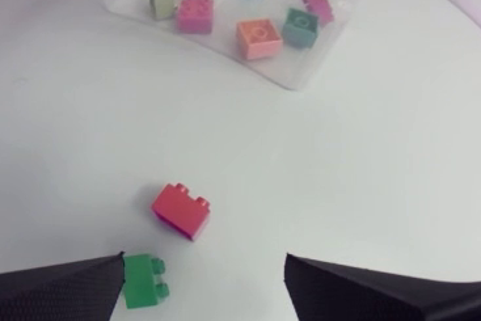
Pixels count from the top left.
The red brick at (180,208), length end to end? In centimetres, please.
3.3 cm.

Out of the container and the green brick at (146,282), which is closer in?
The green brick.

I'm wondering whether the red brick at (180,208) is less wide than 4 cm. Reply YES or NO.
YES.

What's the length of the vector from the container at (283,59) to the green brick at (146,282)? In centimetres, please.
21.9 cm.

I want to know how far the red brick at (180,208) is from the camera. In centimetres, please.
17.9 cm.

